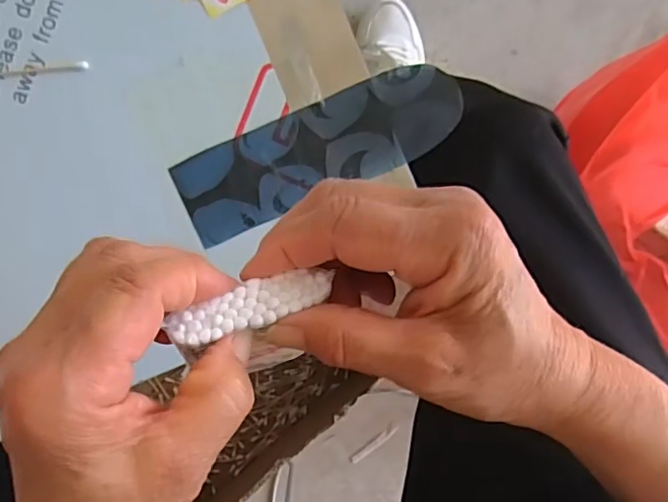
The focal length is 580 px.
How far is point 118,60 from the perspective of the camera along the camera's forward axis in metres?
0.389

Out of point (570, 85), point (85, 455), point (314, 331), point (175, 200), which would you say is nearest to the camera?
point (85, 455)

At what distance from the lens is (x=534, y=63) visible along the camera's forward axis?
875 mm

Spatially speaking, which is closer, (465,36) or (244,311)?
(244,311)

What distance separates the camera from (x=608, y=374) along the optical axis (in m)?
0.211

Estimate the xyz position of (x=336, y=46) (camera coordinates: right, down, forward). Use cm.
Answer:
(0.0, -13.3, 39.6)

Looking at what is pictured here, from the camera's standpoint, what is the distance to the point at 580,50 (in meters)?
0.873

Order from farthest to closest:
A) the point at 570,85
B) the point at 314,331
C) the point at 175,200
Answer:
the point at 570,85 → the point at 175,200 → the point at 314,331

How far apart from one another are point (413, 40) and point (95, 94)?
1.750ft

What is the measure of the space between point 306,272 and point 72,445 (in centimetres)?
9.6

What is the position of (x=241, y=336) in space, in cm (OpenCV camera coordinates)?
(-3.3, 3.1, 20.2)

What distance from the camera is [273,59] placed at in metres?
0.394

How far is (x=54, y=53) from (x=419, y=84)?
24.3cm

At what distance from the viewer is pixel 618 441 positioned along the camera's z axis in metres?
0.206

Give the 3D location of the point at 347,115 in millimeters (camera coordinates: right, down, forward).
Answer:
(7, -88, 393)

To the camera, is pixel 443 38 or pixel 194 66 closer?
pixel 194 66

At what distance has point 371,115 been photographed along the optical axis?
15.53 inches

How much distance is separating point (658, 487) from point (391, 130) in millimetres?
261

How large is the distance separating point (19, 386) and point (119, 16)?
31.2cm

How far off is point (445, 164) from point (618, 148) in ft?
0.937

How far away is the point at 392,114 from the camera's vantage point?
15.55 inches

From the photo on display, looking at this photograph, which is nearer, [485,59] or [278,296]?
[278,296]

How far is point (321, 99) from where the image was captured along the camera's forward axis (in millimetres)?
393
